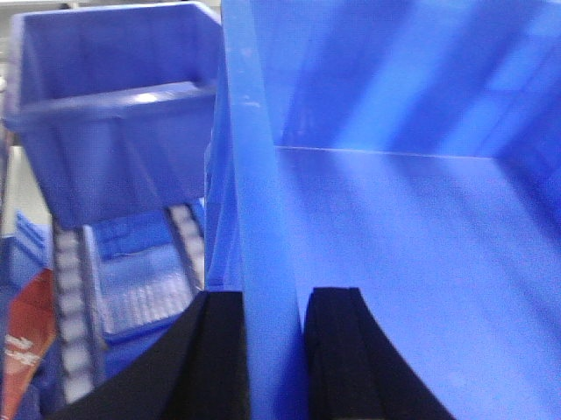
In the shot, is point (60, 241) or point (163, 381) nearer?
point (163, 381)

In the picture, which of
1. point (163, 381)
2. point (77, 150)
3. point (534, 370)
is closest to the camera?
point (163, 381)

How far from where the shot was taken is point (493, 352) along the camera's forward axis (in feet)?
0.97

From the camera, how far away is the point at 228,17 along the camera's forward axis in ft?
0.68

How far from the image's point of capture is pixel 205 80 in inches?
32.56

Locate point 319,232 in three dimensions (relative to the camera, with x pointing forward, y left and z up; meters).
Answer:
(0.329, -0.039, -0.032)

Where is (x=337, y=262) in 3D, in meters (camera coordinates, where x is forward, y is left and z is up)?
(0.295, -0.047, -0.049)

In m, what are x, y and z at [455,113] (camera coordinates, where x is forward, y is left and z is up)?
(0.368, -0.158, 0.065)

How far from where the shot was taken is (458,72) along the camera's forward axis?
364mm

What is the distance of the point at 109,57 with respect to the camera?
0.82 m

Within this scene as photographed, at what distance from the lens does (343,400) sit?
0.07 meters

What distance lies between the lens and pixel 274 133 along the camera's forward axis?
1.268 feet

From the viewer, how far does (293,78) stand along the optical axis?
35.3 cm

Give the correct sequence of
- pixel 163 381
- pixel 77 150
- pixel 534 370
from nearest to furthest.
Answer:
pixel 163 381 → pixel 534 370 → pixel 77 150

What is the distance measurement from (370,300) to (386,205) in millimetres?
80

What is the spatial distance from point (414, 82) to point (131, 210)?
40.9 cm

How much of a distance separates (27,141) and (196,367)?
17.44 inches

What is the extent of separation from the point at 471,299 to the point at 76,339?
42.7 centimetres

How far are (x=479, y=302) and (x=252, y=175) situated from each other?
0.26m

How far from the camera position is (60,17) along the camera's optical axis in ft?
2.49

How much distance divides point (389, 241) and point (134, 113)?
0.996 ft

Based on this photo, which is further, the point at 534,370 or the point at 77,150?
the point at 77,150

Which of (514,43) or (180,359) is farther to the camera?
(514,43)
